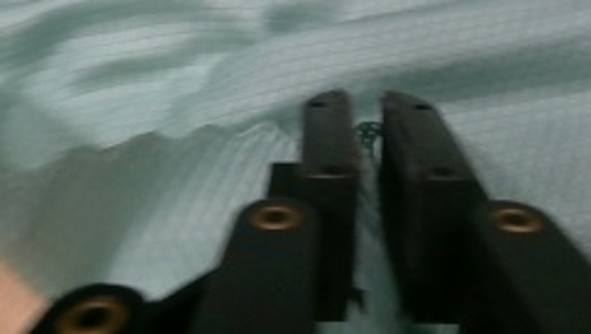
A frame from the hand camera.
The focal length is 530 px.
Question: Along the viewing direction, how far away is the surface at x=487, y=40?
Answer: 123 mm

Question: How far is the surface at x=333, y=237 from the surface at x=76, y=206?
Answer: 51 mm

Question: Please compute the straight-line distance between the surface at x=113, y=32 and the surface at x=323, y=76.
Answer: 66 mm

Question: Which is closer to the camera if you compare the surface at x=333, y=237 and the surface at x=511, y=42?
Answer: the surface at x=333, y=237

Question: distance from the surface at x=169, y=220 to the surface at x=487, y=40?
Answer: 83 mm

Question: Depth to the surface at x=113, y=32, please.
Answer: 141 mm

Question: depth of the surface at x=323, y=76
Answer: 108 mm

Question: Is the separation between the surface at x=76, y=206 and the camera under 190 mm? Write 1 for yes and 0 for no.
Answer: 1

